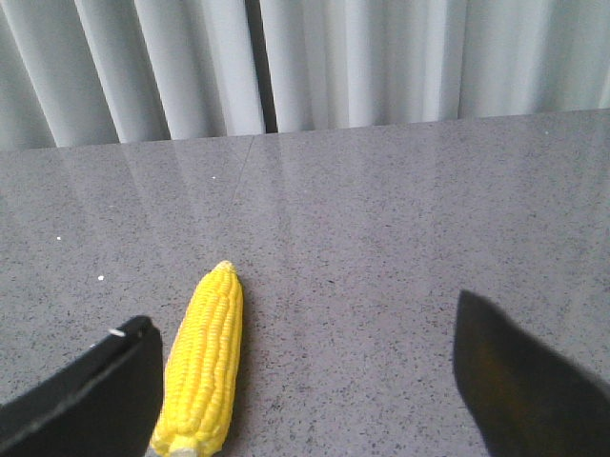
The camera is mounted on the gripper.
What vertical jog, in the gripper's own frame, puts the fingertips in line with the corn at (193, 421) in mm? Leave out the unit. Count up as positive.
-140
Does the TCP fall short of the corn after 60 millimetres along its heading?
Yes
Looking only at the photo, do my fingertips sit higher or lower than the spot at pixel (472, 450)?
Higher
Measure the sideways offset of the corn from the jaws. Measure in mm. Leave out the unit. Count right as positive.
-68
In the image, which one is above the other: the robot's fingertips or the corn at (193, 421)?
The robot's fingertips
